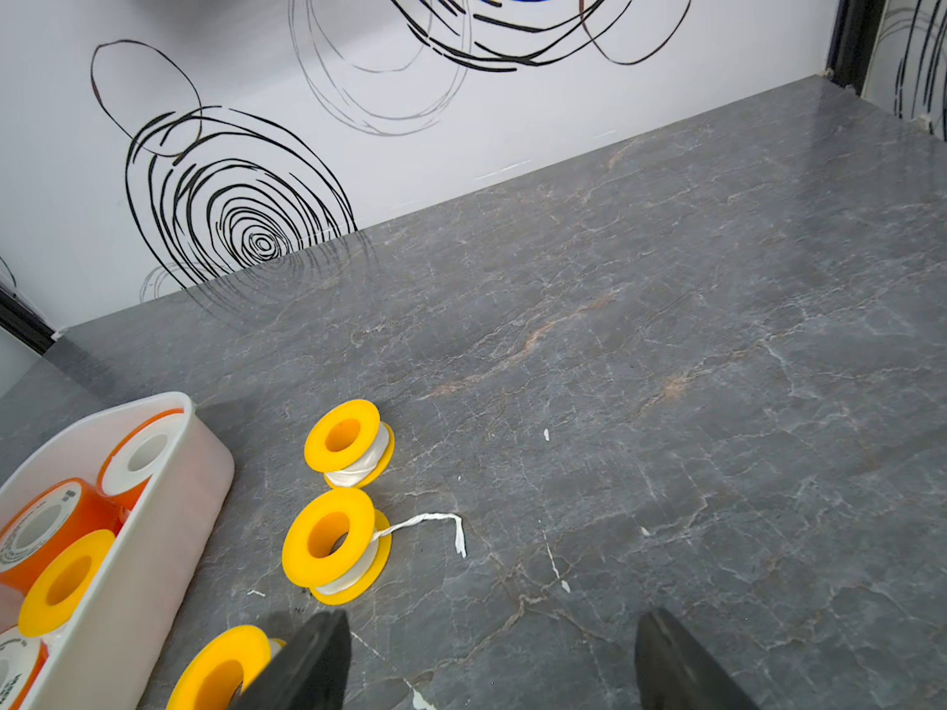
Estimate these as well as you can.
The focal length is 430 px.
### If this camera image were flipped horizontally once, which side of the orange roll seen at (67,510) would the yellow roll seen at (239,653) be on: left or right?
A) left
B) right
A) left

### Suppose a hand passes sideways just in front of the lens, blocking the yellow roll seen at (239,653) later than the orange roll seen at (67,510). From which side, left or right, did it enter?
A) left
B) right
A) left

### Which of the yellow roll seen at (239,653) or the orange roll seen at (67,510) survives longer if the picture is cropped upward from its bottom?
A) the orange roll
B) the yellow roll
A) the orange roll

